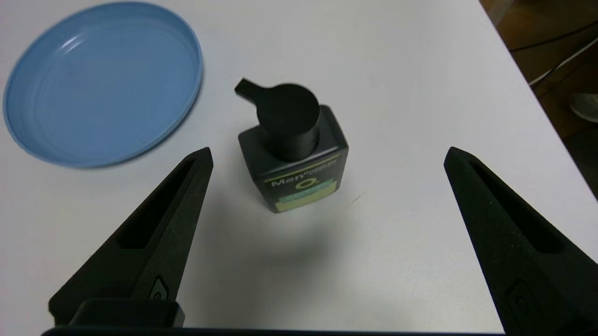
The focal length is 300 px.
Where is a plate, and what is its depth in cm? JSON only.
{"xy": [103, 85], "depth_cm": 32.8}
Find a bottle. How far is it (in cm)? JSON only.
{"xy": [293, 147], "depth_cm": 16.0}
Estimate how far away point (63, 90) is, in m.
0.327
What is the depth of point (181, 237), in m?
0.089
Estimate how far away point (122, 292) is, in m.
0.062
